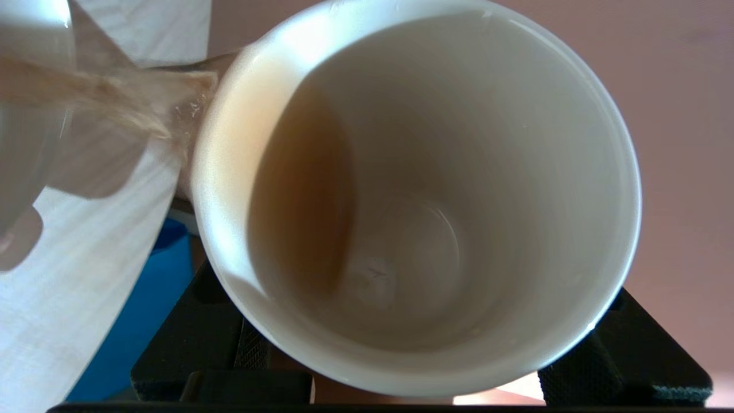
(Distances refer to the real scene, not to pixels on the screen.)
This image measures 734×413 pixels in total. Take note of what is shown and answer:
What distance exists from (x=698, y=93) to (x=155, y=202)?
421 millimetres

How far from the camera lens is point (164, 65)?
238mm

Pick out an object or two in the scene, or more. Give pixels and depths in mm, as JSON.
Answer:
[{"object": "pale stream", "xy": [115, 97], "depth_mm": 208}]

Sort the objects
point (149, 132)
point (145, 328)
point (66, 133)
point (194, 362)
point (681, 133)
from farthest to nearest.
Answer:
point (145, 328)
point (681, 133)
point (149, 132)
point (66, 133)
point (194, 362)

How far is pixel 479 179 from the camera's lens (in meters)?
0.11

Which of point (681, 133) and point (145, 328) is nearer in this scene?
point (681, 133)

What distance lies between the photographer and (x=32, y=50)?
0.16 m

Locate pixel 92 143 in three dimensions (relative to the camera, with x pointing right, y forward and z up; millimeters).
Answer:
(-150, 198, 34)

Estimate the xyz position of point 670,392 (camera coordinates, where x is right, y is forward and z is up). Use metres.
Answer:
(0.051, 0.061, -0.031)

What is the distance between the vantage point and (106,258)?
0.727ft

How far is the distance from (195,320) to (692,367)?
9.3cm

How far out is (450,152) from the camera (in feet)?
0.35

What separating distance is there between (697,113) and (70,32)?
1.421 ft

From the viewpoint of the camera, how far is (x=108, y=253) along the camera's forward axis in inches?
8.73

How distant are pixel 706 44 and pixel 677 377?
12.42 inches

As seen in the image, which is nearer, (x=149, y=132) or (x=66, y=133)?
(x=66, y=133)

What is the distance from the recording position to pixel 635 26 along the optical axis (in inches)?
10.54

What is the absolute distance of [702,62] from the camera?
0.27 m
